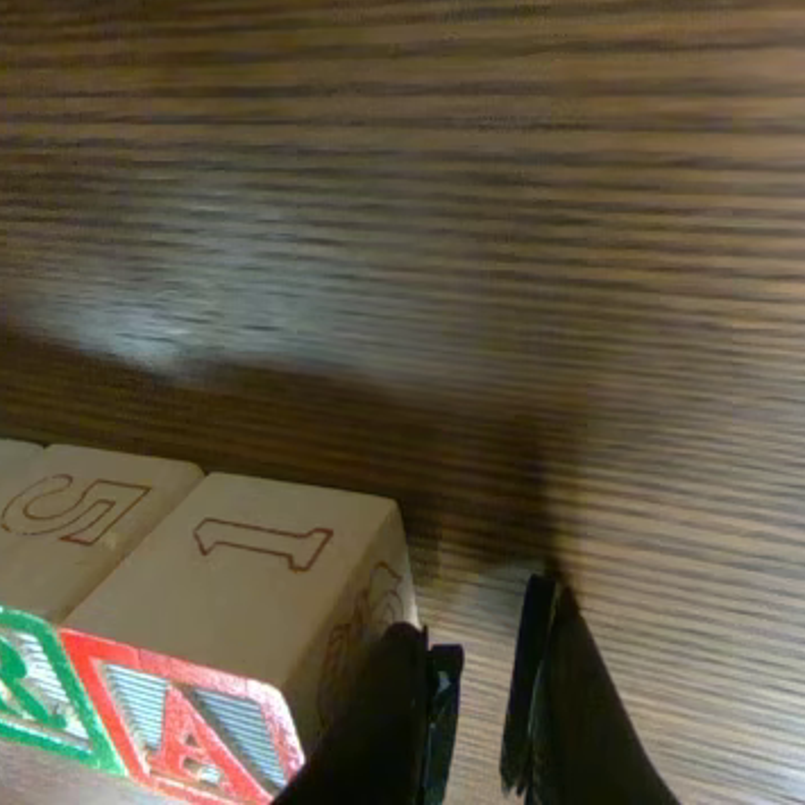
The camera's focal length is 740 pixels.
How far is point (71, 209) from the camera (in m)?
0.09
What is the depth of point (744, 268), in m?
0.07
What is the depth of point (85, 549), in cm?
9.5
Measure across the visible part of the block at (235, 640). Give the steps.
Real size ≈ 4.7 cm
Endpoints: (121, 755), (377, 498)
Size in the image = √((377 - 121)² + (755 - 498)²) = 363 px
